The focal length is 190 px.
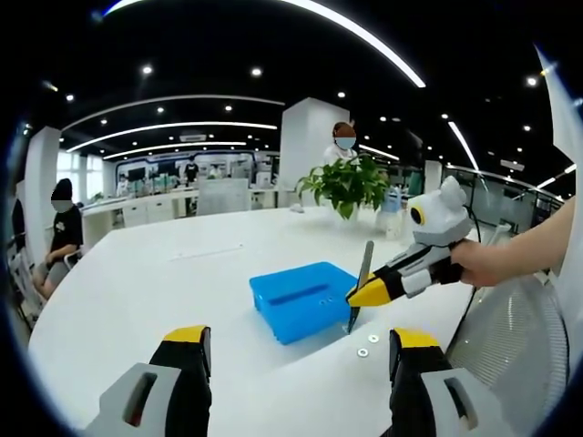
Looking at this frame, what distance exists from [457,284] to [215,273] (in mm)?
629

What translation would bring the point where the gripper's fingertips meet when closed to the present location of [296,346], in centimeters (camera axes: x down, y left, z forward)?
(9.6, 1.0, 12.4)

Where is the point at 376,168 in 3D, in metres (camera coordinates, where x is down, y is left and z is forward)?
(-0.291, -0.323, 0.742)

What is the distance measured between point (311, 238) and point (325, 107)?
10.493ft

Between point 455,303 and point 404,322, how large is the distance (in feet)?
0.537

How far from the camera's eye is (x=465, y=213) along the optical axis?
165mm

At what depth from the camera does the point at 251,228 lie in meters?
0.782

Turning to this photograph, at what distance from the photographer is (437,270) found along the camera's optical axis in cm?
17.7

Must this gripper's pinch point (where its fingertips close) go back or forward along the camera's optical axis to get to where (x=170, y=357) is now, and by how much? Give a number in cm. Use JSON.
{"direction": "back", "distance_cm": 5.8}

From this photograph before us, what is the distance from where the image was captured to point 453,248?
0.559 ft

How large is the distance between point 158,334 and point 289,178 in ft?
11.509

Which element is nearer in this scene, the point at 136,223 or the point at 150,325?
the point at 150,325

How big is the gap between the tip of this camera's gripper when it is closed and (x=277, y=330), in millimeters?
135

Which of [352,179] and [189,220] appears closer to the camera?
[352,179]

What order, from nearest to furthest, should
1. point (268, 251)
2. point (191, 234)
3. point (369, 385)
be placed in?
point (369, 385), point (268, 251), point (191, 234)

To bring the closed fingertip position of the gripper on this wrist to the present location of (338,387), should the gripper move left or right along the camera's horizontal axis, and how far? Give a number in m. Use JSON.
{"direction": "right", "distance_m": 0.040}

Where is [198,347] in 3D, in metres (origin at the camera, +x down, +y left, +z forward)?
(0.053, 0.049, 0.071)

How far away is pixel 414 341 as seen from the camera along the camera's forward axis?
0.256ft

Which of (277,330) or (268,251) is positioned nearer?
(277,330)

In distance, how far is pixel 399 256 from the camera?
24.1cm

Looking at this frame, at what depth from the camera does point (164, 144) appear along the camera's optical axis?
384.8 centimetres

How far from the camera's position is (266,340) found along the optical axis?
24.6cm

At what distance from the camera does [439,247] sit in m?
0.184

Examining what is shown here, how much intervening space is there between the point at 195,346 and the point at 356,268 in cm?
46.0

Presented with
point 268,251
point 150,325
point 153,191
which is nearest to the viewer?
point 150,325

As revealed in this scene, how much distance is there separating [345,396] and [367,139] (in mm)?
5134

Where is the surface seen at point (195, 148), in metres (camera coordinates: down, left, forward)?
(-2.417, 2.897, 4.293)
